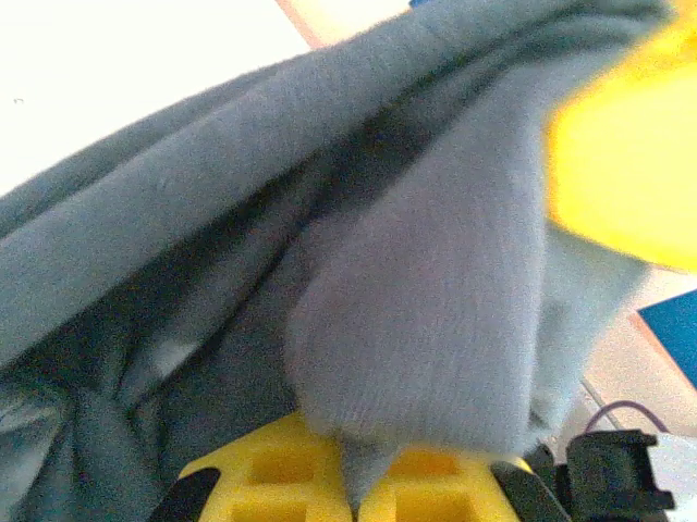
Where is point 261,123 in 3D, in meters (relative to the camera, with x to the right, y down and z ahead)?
(-0.014, -0.022, 0.067)

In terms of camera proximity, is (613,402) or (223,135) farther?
(613,402)

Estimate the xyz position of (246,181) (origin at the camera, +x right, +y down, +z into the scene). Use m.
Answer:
(-0.016, -0.013, 0.069)

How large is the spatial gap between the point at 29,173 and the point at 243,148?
0.995 ft

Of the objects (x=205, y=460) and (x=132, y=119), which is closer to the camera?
(x=205, y=460)

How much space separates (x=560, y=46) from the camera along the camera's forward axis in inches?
2.66

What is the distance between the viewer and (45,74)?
330 millimetres

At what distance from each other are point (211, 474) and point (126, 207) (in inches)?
1.66

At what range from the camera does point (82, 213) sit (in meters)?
0.07

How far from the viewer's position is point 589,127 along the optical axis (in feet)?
0.18

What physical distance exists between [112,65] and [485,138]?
420mm

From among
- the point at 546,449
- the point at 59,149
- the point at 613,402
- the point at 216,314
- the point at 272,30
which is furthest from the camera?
the point at 613,402

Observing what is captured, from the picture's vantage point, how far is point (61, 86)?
33.4cm

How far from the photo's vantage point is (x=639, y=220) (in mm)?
56

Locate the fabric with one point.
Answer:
(414,306)

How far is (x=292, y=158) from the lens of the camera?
0.229ft

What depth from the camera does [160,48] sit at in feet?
1.39

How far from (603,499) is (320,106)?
41.3cm
